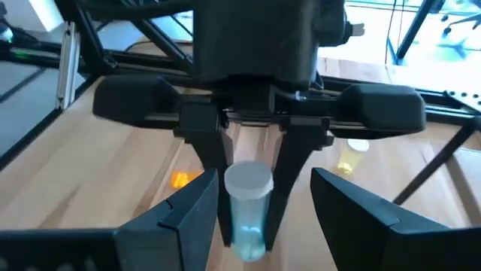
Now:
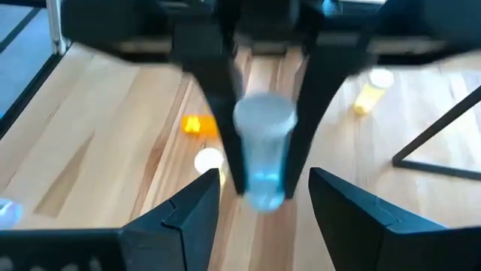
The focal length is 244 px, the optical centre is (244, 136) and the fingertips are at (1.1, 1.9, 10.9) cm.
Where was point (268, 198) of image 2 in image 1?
[251, 249]
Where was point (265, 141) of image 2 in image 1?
[249, 200]
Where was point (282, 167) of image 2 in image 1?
[263, 222]
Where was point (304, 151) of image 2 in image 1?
[281, 207]
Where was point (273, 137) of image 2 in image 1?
[255, 198]
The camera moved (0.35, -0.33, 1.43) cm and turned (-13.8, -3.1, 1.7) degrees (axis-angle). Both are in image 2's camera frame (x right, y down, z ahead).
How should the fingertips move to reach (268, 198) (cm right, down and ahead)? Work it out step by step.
Match in image 1: (251, 249)
Lens distortion: small, but the shift is too small to rely on once the turn is undone
Depth by eye ≈ 12.8 cm
Right of the camera = (x − centre x) × depth / focal length = (268 − 244) × 12.8 / 244 = 1.3 cm
Down from the camera = (y − centre y) × depth / focal length = (198 − 136) × 12.8 / 244 = 3.3 cm
Offset = (right, down, depth) − fingertips = (1.3, 3.3, 12.8) − (1.1, 1.9, 10.9) = (0.2, 1.4, 1.9) cm
Is that point where the fingertips would close? no
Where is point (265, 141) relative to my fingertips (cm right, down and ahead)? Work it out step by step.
Match in image 1: (249, 200)
Lens distortion: small
Corrected for the turn = (249, 200) rotated by (13.8, 3.1, -1.7) degrees = (263, 140)
Shift in x = 263 − 265 = -2 px, too small to triangulate
Depth by eye ≈ 10.5 cm
Right of the camera = (x − centre x) × depth / focal length = (265 − 244) × 10.5 / 244 = 0.9 cm
Down from the camera = (y − centre y) × depth / focal length = (141 − 136) × 10.5 / 244 = 0.2 cm
Offset = (right, down, depth) − fingertips = (0.9, 0.2, 10.5) − (1.1, 1.9, 10.9) = (-0.2, -1.7, -0.4) cm
Is that point where the fingertips would close? maybe
